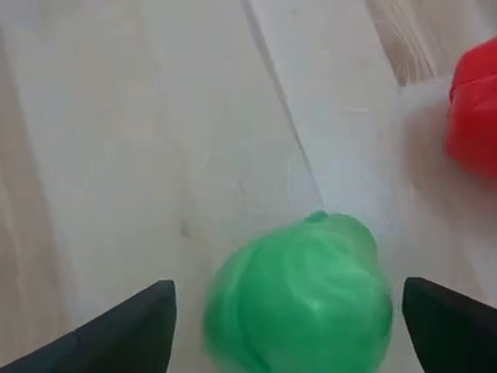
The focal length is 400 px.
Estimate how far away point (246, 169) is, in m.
0.15
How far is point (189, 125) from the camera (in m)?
0.15
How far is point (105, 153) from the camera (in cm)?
14.7
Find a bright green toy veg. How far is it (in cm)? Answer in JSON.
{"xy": [298, 306], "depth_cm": 9.8}
